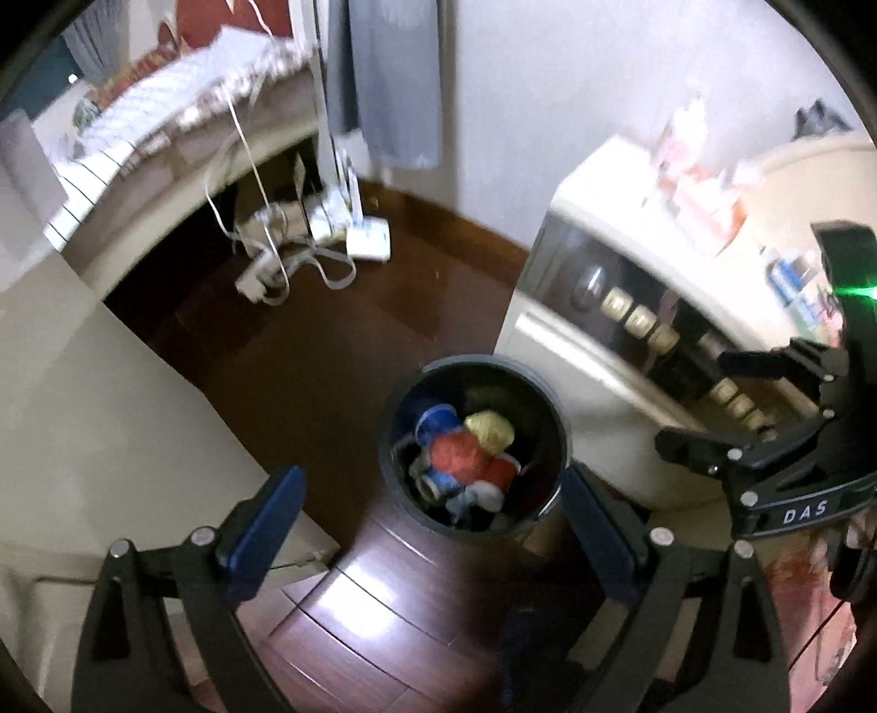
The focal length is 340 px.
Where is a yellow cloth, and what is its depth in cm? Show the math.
Location: (491, 431)
Opposite edges: (476, 412), (507, 448)
Apparent size = √((507 − 476)² + (448 − 412)²) = 48 px
Real size ≈ 8.0 cm
Depth = focal length × real size ÷ apparent size = 340 × 8.0 ÷ 48 = 56.7 cm
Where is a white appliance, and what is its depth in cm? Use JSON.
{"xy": [631, 275], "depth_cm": 29.1}
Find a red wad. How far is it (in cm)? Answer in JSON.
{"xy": [458, 456], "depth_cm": 49.6}
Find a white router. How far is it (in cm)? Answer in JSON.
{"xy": [370, 242], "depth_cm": 83.4}
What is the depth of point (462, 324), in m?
0.769
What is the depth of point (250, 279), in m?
0.768
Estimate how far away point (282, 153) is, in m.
0.754
